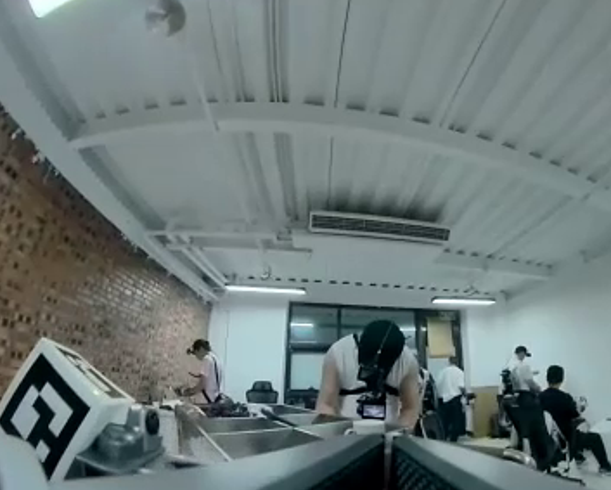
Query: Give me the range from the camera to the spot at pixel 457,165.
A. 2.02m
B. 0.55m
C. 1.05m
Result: A. 2.02m
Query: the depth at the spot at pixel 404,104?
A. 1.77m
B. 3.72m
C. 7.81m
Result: A. 1.77m
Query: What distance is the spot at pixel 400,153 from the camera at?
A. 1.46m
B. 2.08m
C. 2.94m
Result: B. 2.08m
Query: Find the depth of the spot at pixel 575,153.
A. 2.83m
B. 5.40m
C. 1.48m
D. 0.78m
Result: C. 1.48m
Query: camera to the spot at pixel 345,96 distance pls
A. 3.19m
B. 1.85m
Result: B. 1.85m
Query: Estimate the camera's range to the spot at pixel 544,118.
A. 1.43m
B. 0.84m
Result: A. 1.43m
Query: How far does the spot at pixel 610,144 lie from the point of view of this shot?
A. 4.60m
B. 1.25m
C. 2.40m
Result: B. 1.25m
